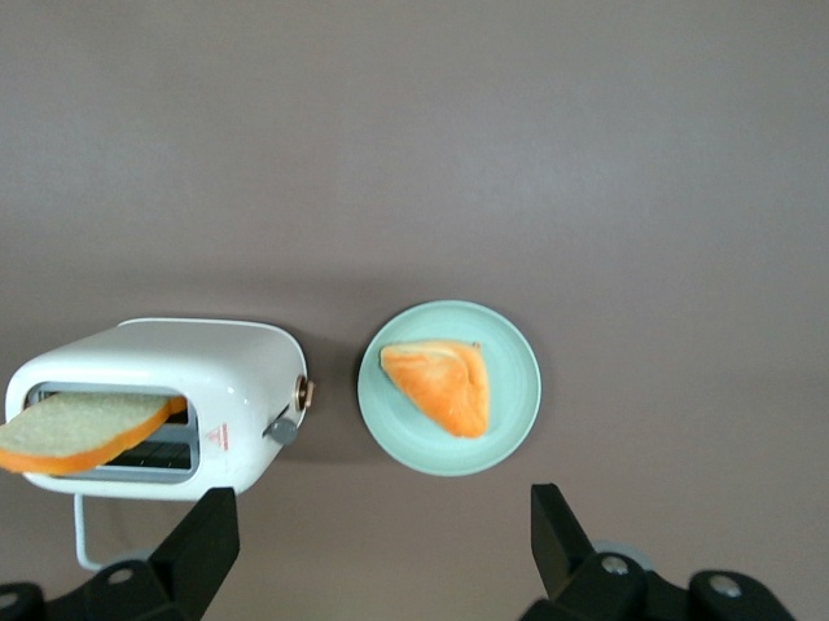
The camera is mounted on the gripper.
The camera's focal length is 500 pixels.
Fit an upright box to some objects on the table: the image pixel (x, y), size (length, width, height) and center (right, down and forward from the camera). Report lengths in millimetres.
light green plate: [411, 439], [198, 195, 20], [39, 87, 559] mm

